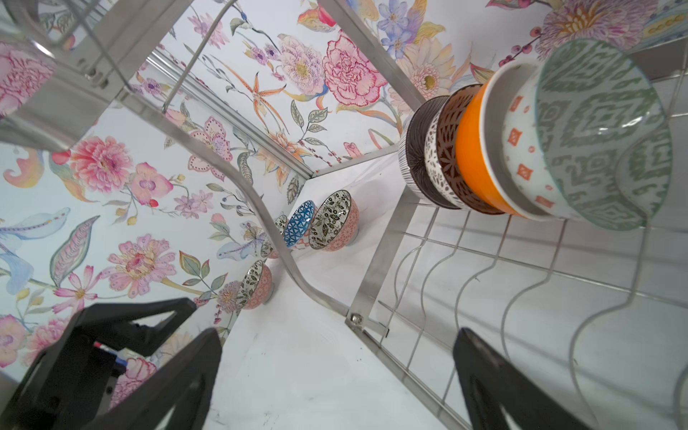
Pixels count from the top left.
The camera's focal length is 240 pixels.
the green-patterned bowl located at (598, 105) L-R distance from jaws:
Right: 0.21 m.
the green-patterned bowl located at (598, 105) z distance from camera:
0.18 m.
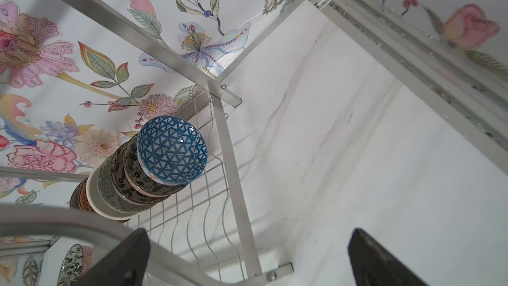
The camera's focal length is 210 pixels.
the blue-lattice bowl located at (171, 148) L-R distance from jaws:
Left: 0.12 m.
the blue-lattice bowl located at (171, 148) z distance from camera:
0.35 m.
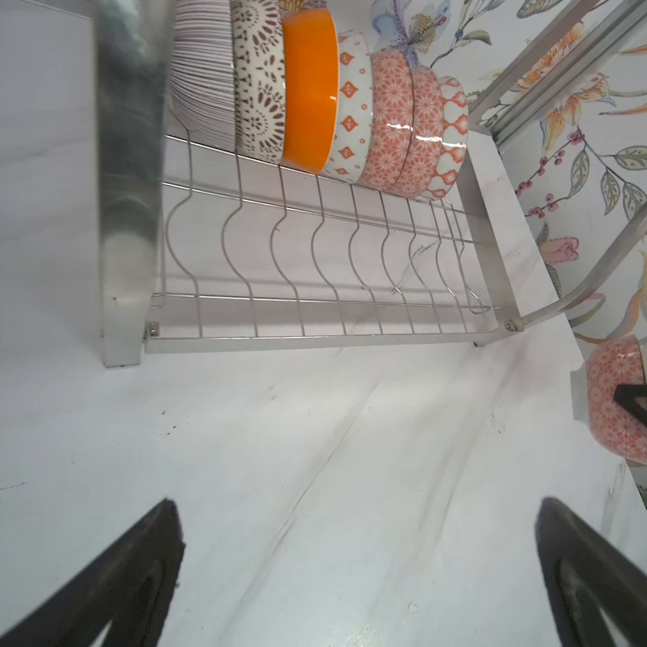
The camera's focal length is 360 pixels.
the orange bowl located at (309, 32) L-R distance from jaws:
Left: 0.03 m.
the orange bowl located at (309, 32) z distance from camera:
0.26 m.
